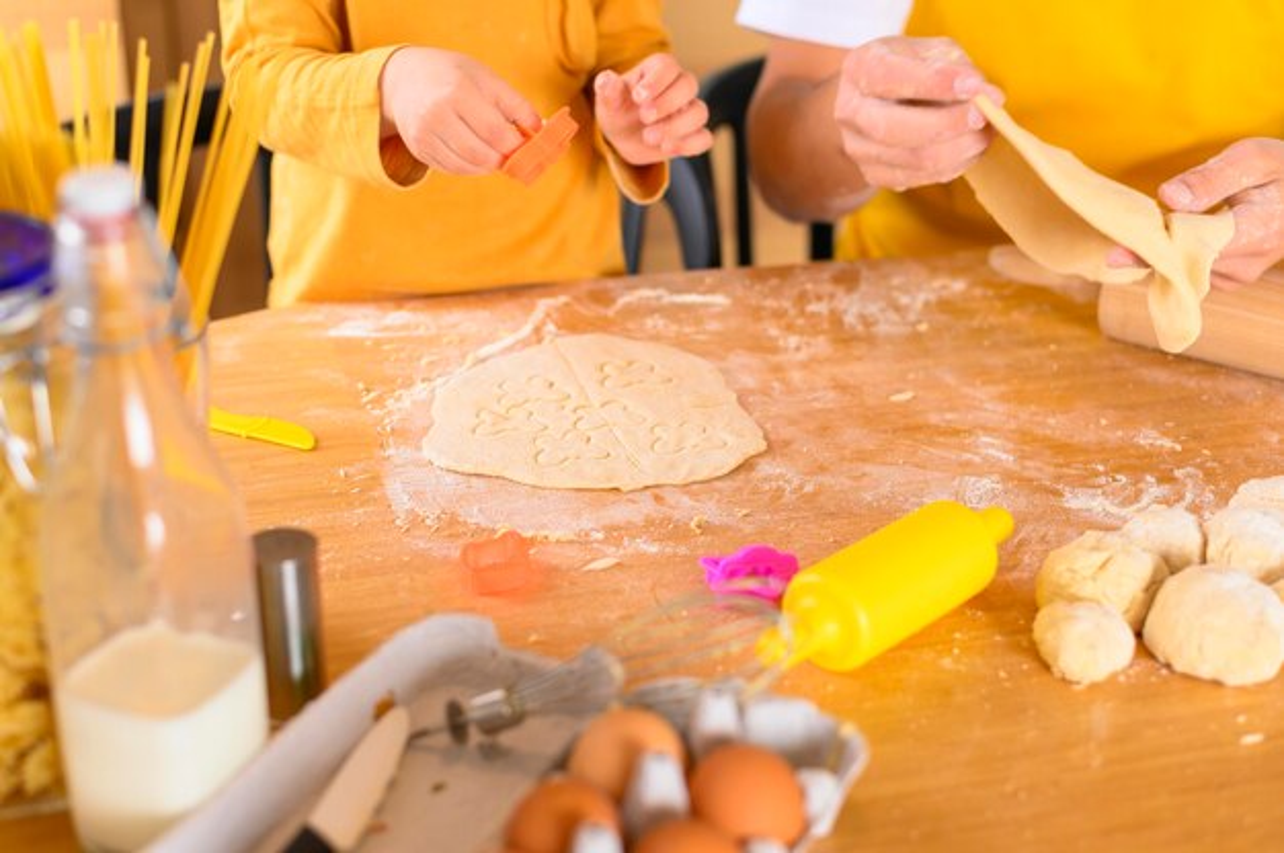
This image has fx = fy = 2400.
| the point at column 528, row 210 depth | 1.75 m |
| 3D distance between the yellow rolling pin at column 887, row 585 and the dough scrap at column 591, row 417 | 0.34 m |
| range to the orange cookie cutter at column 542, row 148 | 1.45 m |
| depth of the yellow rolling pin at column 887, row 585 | 1.13 m |
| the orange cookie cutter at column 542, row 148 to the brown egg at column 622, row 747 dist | 0.58 m |
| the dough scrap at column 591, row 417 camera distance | 1.42 m |
